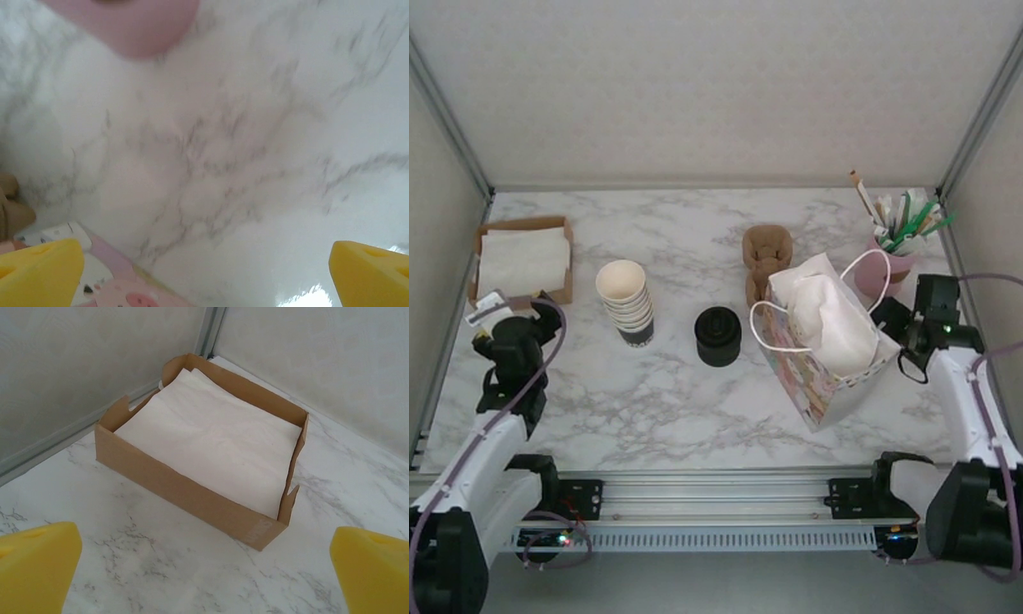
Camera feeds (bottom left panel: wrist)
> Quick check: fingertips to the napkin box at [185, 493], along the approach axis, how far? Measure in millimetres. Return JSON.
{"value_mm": 127}
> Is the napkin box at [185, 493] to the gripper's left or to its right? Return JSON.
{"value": "left"}
